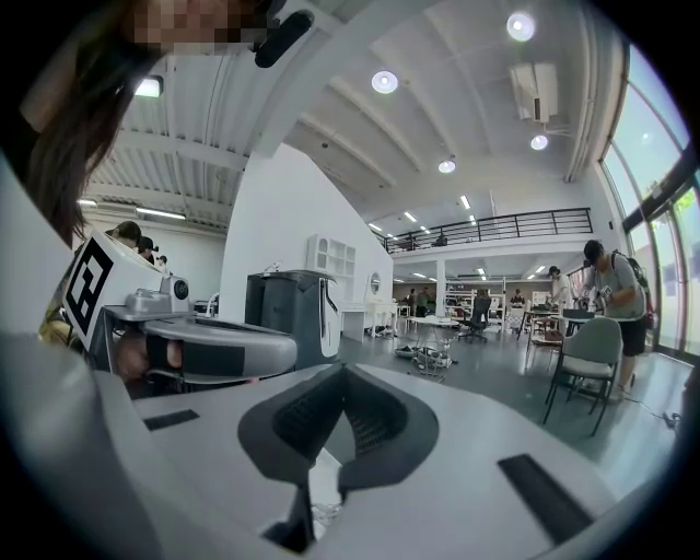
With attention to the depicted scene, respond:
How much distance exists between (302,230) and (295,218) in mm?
230

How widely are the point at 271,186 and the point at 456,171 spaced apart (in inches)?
256.34

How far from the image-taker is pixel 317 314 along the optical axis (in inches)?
55.70

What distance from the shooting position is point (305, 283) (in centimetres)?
134.7

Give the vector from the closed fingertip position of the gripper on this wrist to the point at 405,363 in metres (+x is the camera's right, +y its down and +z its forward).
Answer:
(0.750, 1.009, 1.842)

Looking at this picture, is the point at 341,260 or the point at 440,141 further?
the point at 440,141

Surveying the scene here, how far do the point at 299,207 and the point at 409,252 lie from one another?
181.11 inches

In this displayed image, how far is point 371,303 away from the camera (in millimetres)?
3384

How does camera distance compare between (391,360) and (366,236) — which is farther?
(366,236)

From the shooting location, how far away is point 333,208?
125.68 inches

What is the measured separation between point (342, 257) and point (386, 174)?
5143 mm

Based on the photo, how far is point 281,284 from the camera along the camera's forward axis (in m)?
1.313

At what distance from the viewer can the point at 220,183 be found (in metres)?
2.096

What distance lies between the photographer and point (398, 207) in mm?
6592

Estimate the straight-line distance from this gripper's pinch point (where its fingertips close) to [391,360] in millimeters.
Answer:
2297

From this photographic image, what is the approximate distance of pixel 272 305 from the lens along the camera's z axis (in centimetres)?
132.9

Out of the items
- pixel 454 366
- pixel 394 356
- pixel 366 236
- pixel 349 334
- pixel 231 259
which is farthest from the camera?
pixel 366 236

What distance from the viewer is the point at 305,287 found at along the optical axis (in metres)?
1.346

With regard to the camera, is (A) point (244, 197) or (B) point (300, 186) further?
(B) point (300, 186)

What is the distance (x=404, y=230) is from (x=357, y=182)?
3897 millimetres

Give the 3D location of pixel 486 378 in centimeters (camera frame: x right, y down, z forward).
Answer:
(154.5, 108.6, 135.7)

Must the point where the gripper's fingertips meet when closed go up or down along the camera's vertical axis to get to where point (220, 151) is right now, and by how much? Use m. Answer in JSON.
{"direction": "up", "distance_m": 1.694}

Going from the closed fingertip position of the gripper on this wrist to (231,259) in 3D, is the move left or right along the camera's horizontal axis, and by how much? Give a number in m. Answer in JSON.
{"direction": "left", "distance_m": 1.060}

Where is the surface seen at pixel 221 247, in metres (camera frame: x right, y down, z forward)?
(-3.182, -0.863, 3.507)

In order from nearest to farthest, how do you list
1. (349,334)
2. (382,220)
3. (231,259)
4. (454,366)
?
(231,259) → (454,366) → (349,334) → (382,220)

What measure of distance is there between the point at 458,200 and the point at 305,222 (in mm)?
6696

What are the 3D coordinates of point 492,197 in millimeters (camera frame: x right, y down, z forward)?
(5561, -3254, 4695)
